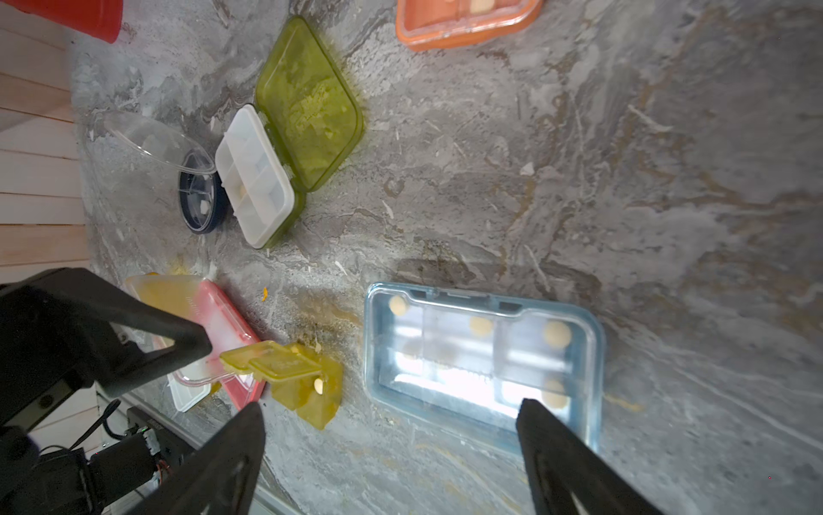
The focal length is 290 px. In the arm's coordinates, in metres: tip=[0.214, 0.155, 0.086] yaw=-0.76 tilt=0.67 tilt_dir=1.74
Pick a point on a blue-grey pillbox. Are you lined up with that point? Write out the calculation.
Blue-grey pillbox: pixel (484, 356)
Going straight down, the gripper lands at: (466, 346)
Offset right in the picture: about 0.009 m
Offset up in the picture: about -0.004 m
Picture right, in the arm's axes = (cos(yaw), sin(yaw)) = (cos(-0.76), sin(-0.76)) = (0.725, -0.689)
Picture up, in the arm's axes = (-sin(yaw), cos(yaw)) = (0.689, 0.725)
Move = offset right * picture right + offset up * picture up = 0.009 * (0.725, -0.689) + (-0.004) * (0.689, 0.725) = (0.004, -0.009) m
New position = tip + move = (0.214, 0.155) + (0.004, -0.009) = (0.218, 0.146) m
Length of the move = sqrt(0.004^2 + (-0.009)^2) = 0.010 m
Lined up (within 0.02 m)? 0.010 < 0.02, so yes
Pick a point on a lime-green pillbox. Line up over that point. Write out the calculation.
Lime-green pillbox: pixel (310, 102)
Going straight down, the gripper lands at: (466, 346)
Offset right in the picture: about -0.120 m
Offset up in the picture: about 0.142 m
Picture right, in the arm's axes = (cos(yaw), sin(yaw)) = (cos(-0.76), sin(-0.76)) = (0.725, -0.689)
Picture up, in the arm's axes = (-sin(yaw), cos(yaw)) = (0.689, 0.725)
Move = offset right * picture right + offset up * picture up = -0.120 * (0.725, -0.689) + 0.142 * (0.689, 0.725) = (0.011, 0.186) m
New position = tip + move = (0.214, 0.155) + (0.011, 0.186) = (0.225, 0.341) m
Length of the move = sqrt(0.011^2 + 0.186^2) = 0.186 m
Lined up already (within 0.02 m)? 0.186 >= 0.02, so no
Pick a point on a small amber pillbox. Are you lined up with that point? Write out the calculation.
Small amber pillbox: pixel (310, 392)
Going straight down, the gripper lands at: (466, 346)
Offset right in the picture: about -0.109 m
Offset up in the picture: about -0.051 m
Picture right, in the arm's axes = (cos(yaw), sin(yaw)) = (cos(-0.76), sin(-0.76)) = (0.725, -0.689)
Picture up, in the arm's axes = (-sin(yaw), cos(yaw)) = (0.689, 0.725)
Move = offset right * picture right + offset up * picture up = -0.109 * (0.725, -0.689) + (-0.051) * (0.689, 0.725) = (-0.114, 0.038) m
New position = tip + move = (0.214, 0.155) + (-0.114, 0.038) = (0.100, 0.193) m
Length of the move = sqrt((-0.114)^2 + 0.038^2) = 0.120 m
Lined up (within 0.02 m)? 0.120 >= 0.02, so no
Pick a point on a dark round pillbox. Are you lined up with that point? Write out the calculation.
Dark round pillbox: pixel (199, 201)
Going straight down, the gripper lands at: (466, 346)
Offset right in the picture: about -0.250 m
Offset up in the picture: about 0.081 m
Picture right, in the arm's axes = (cos(yaw), sin(yaw)) = (cos(-0.76), sin(-0.76)) = (0.725, -0.689)
Picture up, in the arm's axes = (-sin(yaw), cos(yaw)) = (0.689, 0.725)
Move = offset right * picture right + offset up * picture up = -0.250 * (0.725, -0.689) + 0.081 * (0.689, 0.725) = (-0.125, 0.231) m
New position = tip + move = (0.214, 0.155) + (-0.125, 0.231) = (0.089, 0.386) m
Length of the move = sqrt((-0.125)^2 + 0.231^2) = 0.263 m
Lined up (within 0.02 m)? 0.263 >= 0.02, so no
